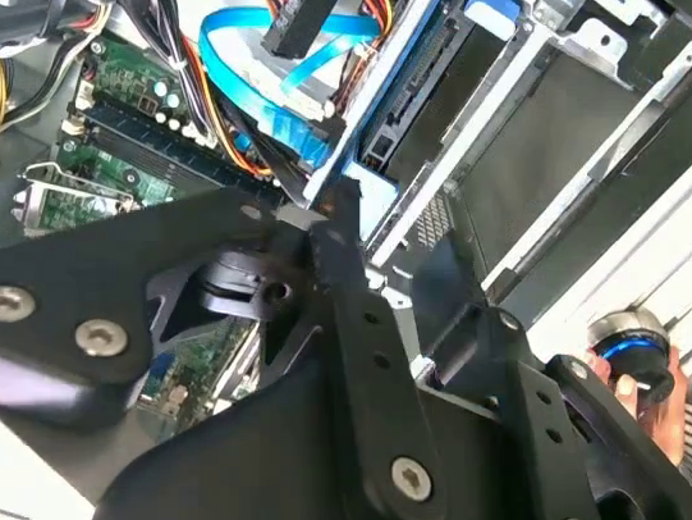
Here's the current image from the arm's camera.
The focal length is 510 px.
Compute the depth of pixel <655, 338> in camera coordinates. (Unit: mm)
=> The camera is 394 mm from pixel <655, 338>.
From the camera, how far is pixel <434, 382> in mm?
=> It's roughly 118 mm from the lens.
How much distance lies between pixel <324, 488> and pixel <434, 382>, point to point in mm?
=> Just about 58 mm.
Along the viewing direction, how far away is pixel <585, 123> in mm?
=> Estimated at 223 mm.
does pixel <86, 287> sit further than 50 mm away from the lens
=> Yes.
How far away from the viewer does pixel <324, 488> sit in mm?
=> I'd estimate 65 mm.
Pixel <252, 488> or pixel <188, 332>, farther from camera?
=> Pixel <188, 332>.
